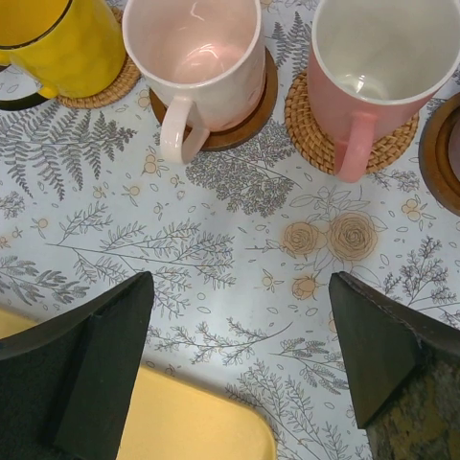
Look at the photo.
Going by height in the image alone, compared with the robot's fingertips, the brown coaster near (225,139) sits higher.
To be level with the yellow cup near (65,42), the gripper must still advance 0.181 m.
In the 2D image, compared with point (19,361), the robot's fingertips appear higher.
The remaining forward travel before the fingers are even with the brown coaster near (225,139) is 0.174 m.
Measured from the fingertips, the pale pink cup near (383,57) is 0.217 m away.
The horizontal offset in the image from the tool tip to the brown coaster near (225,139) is 0.014 m left.
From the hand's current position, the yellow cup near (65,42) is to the left.
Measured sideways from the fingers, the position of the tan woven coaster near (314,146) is 0.058 m right.
